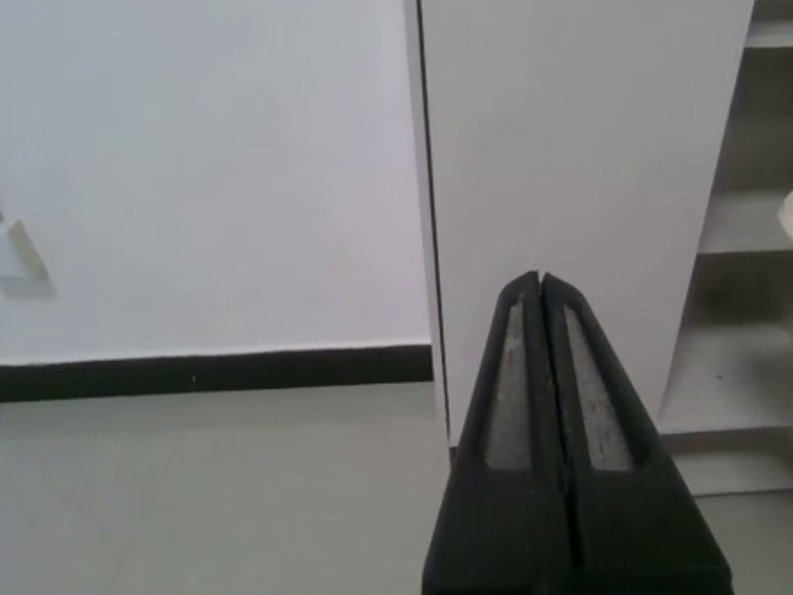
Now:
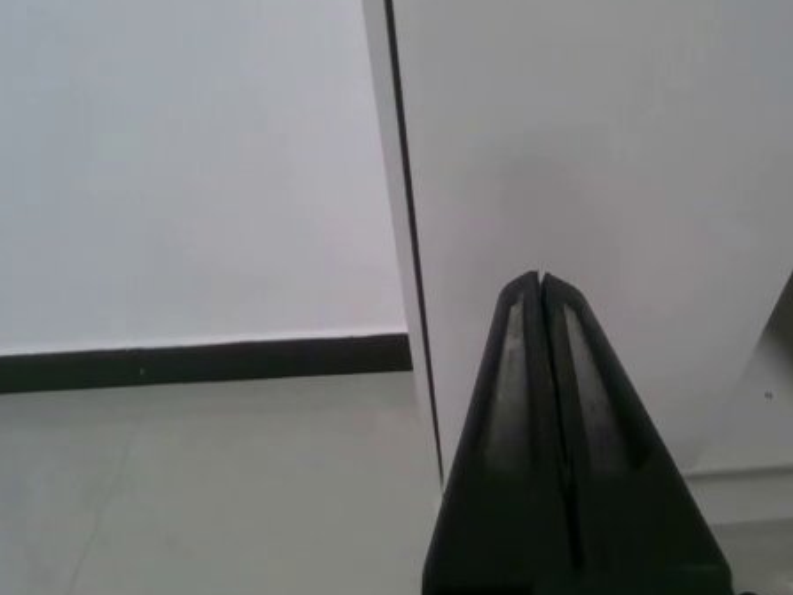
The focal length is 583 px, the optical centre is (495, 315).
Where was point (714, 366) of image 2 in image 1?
[653, 322]
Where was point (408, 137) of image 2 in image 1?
[439, 139]
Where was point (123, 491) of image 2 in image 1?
[177, 472]
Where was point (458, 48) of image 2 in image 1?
[470, 84]
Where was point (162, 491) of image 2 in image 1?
[210, 472]
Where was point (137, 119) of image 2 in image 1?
[224, 164]
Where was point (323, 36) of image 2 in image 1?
[367, 103]
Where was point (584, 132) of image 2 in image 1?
[547, 137]
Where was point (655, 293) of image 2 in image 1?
[603, 257]
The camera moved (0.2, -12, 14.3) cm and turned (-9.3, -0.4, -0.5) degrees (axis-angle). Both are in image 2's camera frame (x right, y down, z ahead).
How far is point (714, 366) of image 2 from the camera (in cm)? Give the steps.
Same point in image 1: (653, 322)
Lens distortion: small
Corrected for the turn = (653, 322) rotated by (9.3, 0.4, 0.5) degrees = (660, 228)
Disparity in y = 228 − 366 = -138 px
Pixels from centre = 228 − 315 = -87 px
Depth = (focal length × move down − pixels from centre × move ahead) ÷ disparity = (583 × (-12) − (-87) × 14.3) ÷ (-138) = (-6996 − (-1244.1)) ÷ (-138) = -5751.9 ÷ (-138) = 41.7 cm
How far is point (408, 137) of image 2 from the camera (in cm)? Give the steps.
Same point in image 1: (439, 139)
Lens distortion: small
Corrected for the turn = (439, 139) rotated by (9.3, 0.4, 0.5) degrees = (442, 29)
Disparity in y = 29 − 137 = -108 px
Pixels from centre = 29 − 315 = -286 px
Depth = (focal length × move down − pixels from centre × move ahead) ÷ disparity = (583 × (-12) − (-286) × 14.3) ÷ (-108) = (-6996 − (-4089.8)) ÷ (-108) = -2906.2 ÷ (-108) = 26.9 cm
